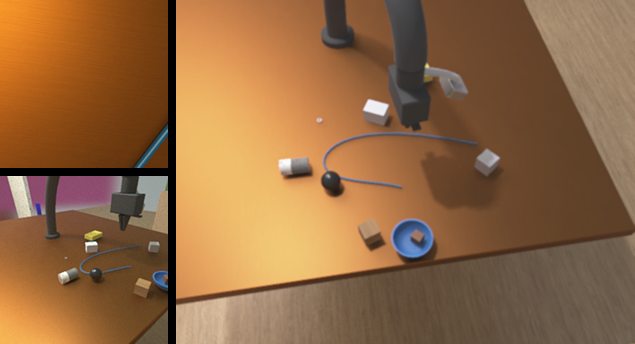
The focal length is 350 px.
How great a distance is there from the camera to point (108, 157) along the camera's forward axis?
0.843 feet

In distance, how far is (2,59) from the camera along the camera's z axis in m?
0.214

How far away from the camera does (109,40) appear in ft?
0.678

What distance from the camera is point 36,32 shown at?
20.4cm
